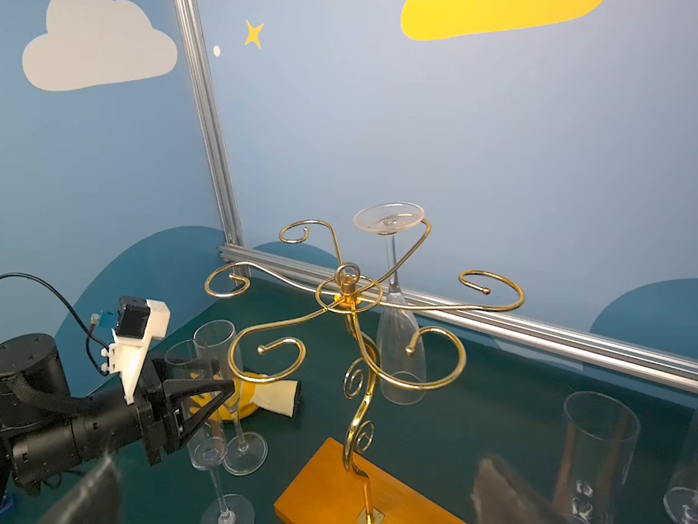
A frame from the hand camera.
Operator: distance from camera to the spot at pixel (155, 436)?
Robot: 13.5 in
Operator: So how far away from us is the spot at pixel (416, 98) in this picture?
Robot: 25.8 in
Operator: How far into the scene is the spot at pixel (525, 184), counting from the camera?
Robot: 24.7 in
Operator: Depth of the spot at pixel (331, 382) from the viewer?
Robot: 28.2 in
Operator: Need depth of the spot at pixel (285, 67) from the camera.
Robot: 29.5 in
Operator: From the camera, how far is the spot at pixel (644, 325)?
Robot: 24.8 in
